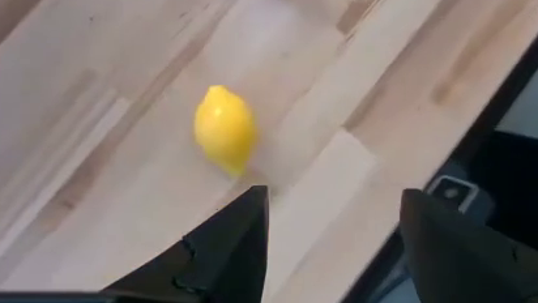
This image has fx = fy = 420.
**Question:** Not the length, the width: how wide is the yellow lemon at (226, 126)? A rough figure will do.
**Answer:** I'd estimate 5 centimetres.

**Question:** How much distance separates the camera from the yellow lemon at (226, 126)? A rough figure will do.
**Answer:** Roughly 28 centimetres.

